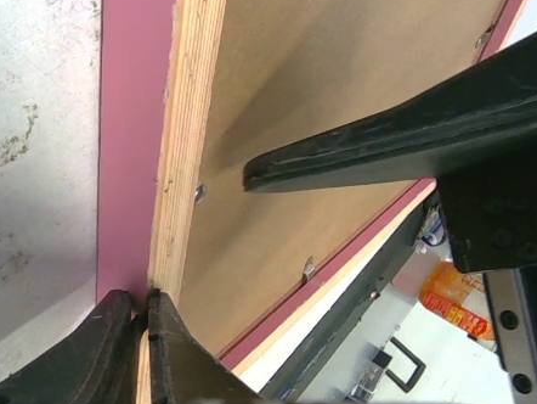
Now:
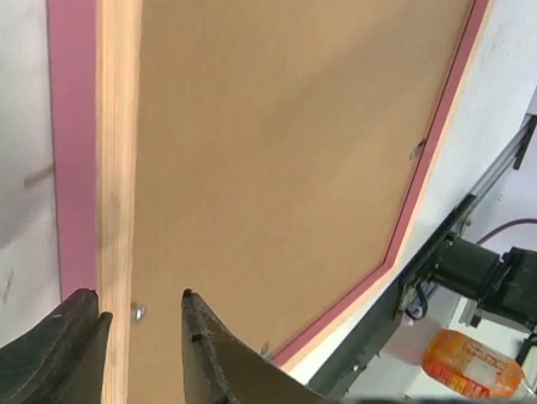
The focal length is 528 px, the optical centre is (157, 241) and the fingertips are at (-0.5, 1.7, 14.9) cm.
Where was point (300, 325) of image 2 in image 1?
[346, 237]
